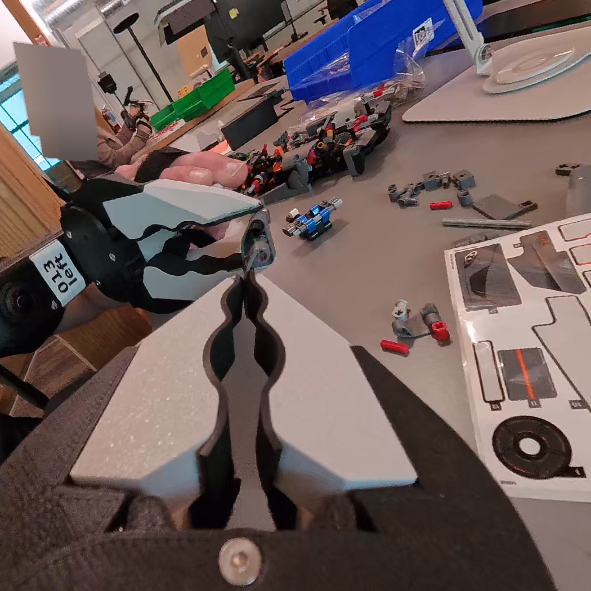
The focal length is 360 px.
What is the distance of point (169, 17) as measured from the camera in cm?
169.0

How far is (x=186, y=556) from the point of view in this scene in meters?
0.05

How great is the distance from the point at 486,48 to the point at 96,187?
18.36 inches

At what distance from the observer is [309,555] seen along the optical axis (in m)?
0.05

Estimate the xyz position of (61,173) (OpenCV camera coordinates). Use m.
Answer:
(-2.546, -1.311, 3.623)

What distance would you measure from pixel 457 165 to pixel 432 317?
0.630ft

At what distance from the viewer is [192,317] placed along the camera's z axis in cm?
10.1

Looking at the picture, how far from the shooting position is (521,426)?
157mm

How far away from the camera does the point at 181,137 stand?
175.3cm

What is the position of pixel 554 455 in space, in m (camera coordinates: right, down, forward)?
(0.093, 0.059, 0.146)

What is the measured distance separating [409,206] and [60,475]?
32.1cm

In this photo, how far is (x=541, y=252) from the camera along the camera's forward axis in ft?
0.72

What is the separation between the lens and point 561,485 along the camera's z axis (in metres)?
0.14

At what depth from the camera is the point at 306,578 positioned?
0.154 feet

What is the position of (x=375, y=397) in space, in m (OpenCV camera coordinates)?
(0.016, 0.023, 0.082)
